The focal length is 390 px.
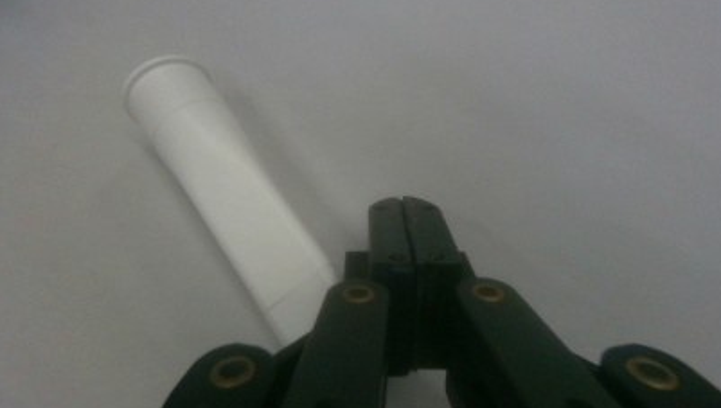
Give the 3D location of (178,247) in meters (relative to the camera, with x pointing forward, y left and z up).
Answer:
(0.118, 0.055, -0.013)

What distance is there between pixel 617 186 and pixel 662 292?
0.034m

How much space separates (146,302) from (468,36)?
0.141 m

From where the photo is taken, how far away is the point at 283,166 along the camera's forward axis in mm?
128

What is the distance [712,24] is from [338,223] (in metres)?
0.160

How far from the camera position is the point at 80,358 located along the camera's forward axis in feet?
0.352

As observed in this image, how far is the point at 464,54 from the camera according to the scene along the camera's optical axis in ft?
0.468

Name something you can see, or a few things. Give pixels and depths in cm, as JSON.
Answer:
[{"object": "tube", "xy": [229, 211], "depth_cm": 10.6}]

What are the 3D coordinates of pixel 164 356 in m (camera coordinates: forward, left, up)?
(0.107, 0.053, -0.042)

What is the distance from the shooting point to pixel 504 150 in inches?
5.02

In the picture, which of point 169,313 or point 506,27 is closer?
point 169,313

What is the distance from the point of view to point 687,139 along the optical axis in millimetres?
127

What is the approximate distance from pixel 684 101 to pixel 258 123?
0.147m

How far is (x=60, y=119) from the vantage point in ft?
0.450

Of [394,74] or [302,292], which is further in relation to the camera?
[394,74]

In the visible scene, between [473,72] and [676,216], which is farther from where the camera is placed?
[473,72]

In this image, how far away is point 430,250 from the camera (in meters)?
0.079

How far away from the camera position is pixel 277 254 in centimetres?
8.9
